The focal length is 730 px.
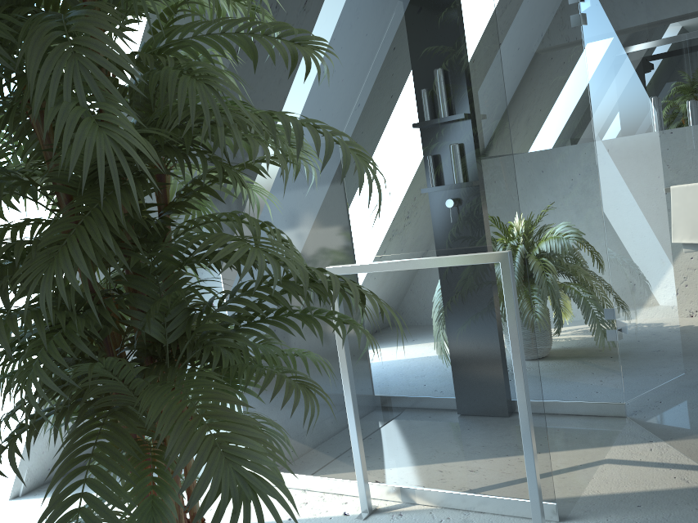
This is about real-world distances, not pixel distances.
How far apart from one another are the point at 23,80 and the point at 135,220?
313 millimetres

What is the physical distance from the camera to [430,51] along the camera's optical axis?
2.25m

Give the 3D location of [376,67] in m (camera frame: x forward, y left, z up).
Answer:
(2.35, -0.09, 0.63)

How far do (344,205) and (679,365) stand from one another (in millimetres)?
1293

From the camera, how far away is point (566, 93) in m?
3.03

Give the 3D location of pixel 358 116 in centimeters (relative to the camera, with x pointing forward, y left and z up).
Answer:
(241, -3, 48)

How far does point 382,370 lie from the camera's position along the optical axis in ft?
8.24

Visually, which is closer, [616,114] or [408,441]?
[408,441]

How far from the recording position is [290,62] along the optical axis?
2525 mm

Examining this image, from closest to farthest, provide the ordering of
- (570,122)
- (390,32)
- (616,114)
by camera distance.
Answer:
(390,32)
(616,114)
(570,122)

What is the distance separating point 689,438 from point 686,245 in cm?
70

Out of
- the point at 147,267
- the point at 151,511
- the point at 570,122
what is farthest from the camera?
the point at 570,122

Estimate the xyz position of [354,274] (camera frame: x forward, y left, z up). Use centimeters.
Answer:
(251, -2, -5)

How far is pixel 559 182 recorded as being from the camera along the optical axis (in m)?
3.10

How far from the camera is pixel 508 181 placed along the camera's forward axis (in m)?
2.18

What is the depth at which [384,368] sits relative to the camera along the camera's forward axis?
98.6 inches

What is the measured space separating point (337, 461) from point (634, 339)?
1.27 meters

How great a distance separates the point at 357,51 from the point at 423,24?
0.81ft

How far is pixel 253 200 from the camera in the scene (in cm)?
186

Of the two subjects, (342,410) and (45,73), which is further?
(342,410)

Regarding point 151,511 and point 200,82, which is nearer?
point 200,82

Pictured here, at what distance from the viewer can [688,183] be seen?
91.8 inches

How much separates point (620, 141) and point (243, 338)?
2010mm
